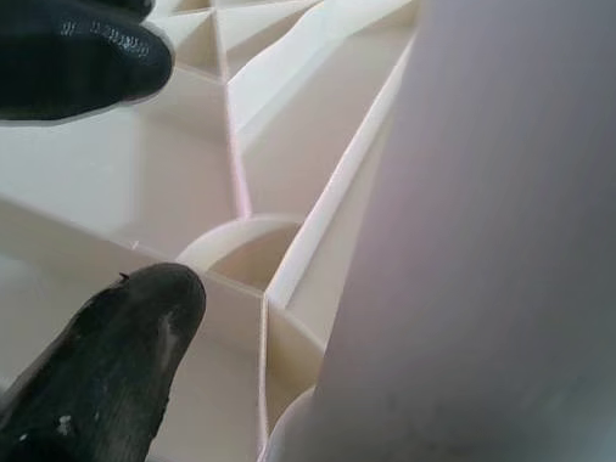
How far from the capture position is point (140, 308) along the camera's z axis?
7.5 centimetres

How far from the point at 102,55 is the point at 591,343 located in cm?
8.2

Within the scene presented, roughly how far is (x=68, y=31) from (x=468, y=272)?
0.225 feet

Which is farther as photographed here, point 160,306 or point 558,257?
point 160,306

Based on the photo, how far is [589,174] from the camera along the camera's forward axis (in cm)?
3.9

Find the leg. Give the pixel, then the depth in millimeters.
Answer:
[524,254], 44 millimeters

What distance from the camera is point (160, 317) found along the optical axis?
77 millimetres

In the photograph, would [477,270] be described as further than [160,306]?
No

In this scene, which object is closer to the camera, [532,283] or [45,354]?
[532,283]

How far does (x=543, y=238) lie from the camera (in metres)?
0.043

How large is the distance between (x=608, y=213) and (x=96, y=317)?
65 millimetres

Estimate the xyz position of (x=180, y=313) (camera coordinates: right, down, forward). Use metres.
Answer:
(-0.021, 0.014, 0.082)

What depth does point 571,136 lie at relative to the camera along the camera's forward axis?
38mm

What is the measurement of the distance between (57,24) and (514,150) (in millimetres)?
68

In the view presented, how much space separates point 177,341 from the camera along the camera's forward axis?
0.078m

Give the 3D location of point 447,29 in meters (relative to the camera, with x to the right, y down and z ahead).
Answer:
(0.011, -0.016, 0.040)

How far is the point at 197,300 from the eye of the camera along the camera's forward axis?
89 mm

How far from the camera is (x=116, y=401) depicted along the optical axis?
6.2 cm
